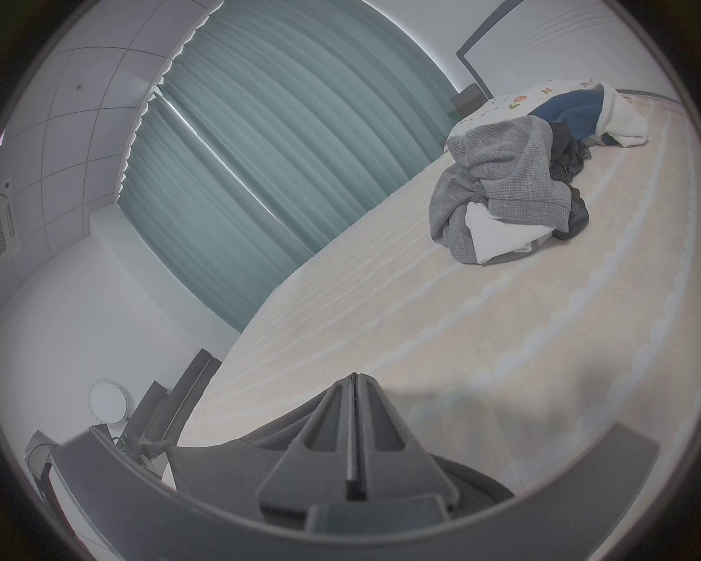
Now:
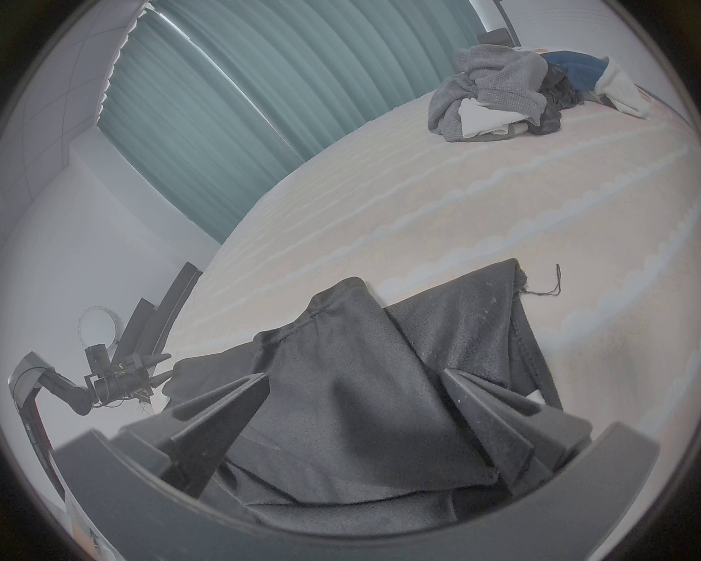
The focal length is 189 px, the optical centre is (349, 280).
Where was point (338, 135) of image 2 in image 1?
[342, 226]
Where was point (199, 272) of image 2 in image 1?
[214, 359]
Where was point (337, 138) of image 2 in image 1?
[340, 228]
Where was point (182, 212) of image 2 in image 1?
[198, 298]
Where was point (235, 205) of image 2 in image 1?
[249, 294]
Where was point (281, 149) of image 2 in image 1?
[289, 242]
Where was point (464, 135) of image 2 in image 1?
[479, 260]
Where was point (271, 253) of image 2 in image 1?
[277, 395]
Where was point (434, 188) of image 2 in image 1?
[453, 361]
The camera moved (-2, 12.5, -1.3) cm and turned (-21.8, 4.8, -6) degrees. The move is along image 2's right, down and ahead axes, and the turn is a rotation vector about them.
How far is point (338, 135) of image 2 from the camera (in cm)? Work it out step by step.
Match in image 1: (342, 226)
Lens distortion: too large to triangulate
Depth by eye ≈ 121.1 cm
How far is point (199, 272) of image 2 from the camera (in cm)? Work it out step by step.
Match in image 1: (214, 359)
Lens distortion: too large to triangulate
Depth by eye ≈ 191.1 cm
